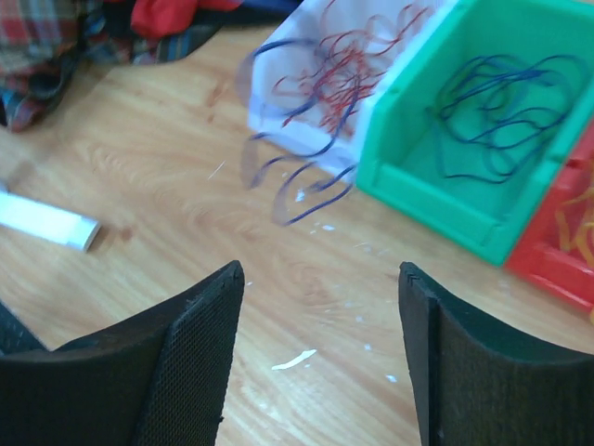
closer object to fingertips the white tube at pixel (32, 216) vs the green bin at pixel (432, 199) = The green bin
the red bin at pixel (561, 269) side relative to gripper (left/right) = Right
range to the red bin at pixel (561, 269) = 237 mm
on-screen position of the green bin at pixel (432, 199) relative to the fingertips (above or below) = Above
